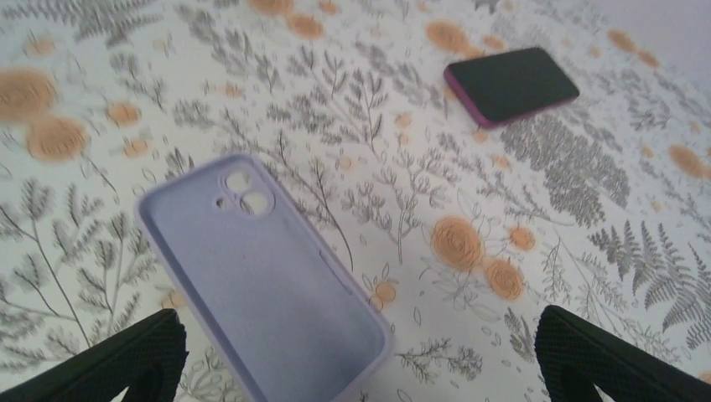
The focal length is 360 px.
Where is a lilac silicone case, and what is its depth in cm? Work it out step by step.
Location: (294, 328)
Edge pixels: (203, 327), (321, 239)
Size in pixels = sqrt((321 - 203)^2 + (327 - 239)^2) = 147 px
Real size ≈ 8.0 cm
Distance = focal length * real size / size in pixels = 360 * 8.0 / 147 = 19.6 cm
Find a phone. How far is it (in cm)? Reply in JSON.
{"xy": [510, 84], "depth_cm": 33.1}
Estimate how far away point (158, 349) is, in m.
0.084
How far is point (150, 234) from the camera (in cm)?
19.2
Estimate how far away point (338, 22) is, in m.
0.321
